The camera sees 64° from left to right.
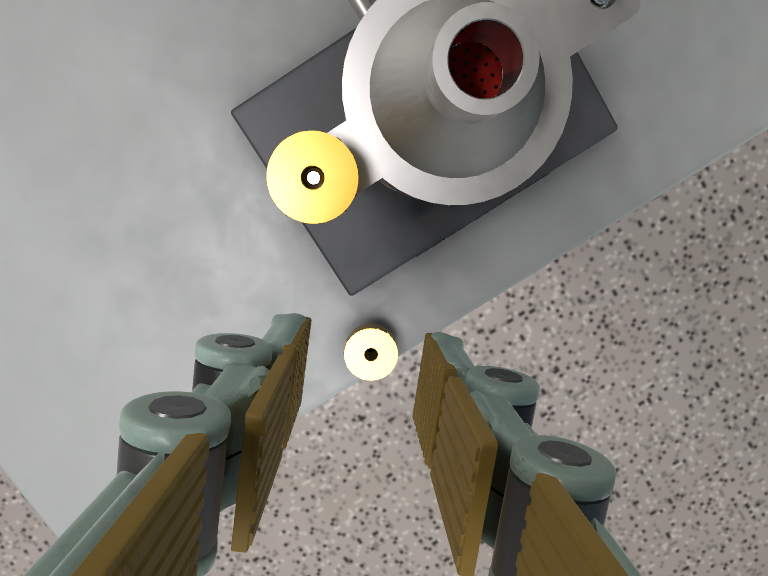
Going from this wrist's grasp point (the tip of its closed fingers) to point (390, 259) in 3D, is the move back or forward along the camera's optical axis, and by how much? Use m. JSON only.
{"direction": "forward", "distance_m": 0.117}

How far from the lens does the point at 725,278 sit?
1213 millimetres

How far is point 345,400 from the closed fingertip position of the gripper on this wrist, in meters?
1.054

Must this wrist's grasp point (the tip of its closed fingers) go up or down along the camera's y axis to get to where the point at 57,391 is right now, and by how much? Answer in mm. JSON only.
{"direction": "down", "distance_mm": 24}

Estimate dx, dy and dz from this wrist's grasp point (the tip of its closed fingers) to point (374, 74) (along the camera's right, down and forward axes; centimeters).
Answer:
(0.4, -10.2, 0.1)

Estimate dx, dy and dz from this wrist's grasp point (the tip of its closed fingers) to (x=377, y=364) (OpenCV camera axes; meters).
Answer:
(0.003, 0.007, 0.125)

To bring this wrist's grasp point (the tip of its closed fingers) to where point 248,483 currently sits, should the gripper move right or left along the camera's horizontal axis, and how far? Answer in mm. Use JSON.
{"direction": "left", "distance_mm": 22}

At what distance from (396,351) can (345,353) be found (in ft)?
0.087

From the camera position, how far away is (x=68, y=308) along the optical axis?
0.330m

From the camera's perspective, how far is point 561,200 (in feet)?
1.076

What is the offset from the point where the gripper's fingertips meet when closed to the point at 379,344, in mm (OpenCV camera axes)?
(4, -3, 123)

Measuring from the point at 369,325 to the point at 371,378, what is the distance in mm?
28

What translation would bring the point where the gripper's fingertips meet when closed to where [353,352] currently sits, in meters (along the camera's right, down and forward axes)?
(-0.009, 0.001, 0.124)

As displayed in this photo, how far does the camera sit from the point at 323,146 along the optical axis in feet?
0.614

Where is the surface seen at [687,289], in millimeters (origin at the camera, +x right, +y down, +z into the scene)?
(599, 3, 1214)

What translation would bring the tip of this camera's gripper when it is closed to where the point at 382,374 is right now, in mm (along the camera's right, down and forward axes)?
(6, 13, 126)

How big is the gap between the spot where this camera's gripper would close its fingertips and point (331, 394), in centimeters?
14.9

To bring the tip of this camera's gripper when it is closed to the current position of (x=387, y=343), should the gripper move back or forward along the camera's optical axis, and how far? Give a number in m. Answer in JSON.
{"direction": "forward", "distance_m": 0.123}

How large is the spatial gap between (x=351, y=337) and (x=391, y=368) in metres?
0.027

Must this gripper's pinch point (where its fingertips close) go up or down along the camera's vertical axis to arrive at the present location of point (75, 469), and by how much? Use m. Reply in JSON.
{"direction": "down", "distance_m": 0.069}
